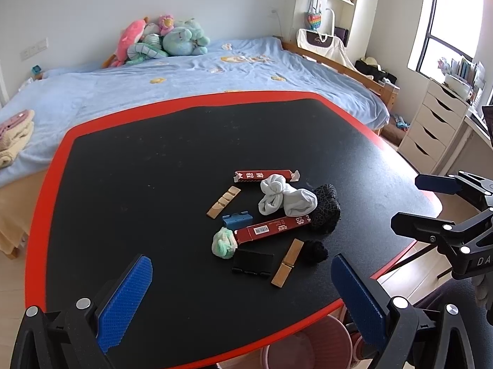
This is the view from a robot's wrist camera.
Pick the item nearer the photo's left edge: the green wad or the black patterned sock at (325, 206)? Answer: the green wad
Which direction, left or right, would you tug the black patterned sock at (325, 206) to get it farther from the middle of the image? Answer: right
